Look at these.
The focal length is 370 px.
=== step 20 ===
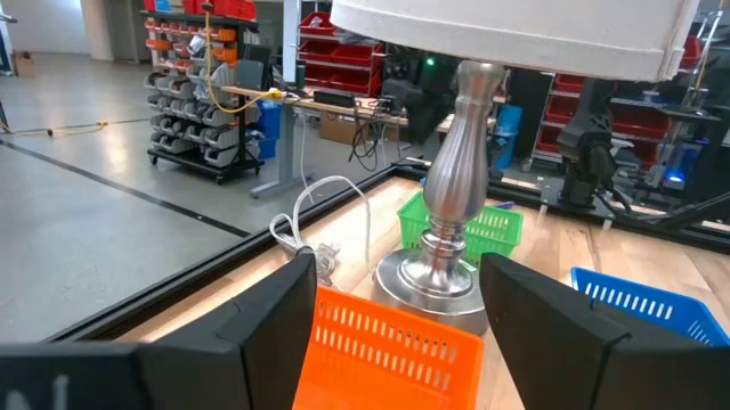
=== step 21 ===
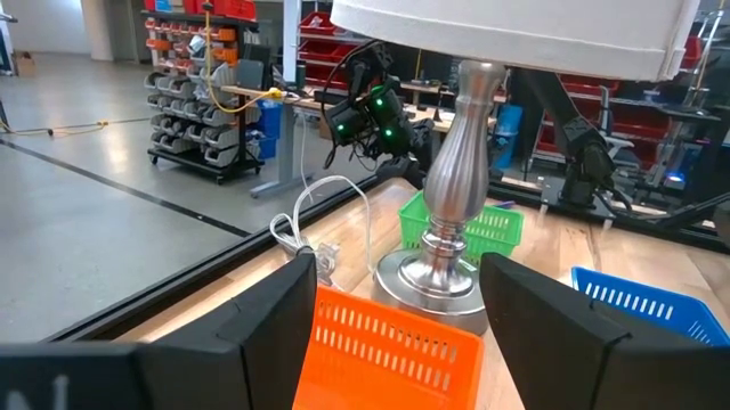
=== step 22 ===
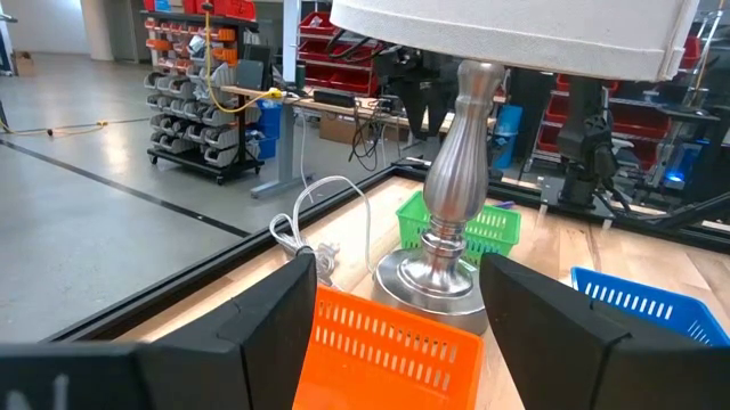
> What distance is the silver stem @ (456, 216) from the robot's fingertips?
9.5 inches
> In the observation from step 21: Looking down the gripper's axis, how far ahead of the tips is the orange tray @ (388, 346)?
5.6 inches
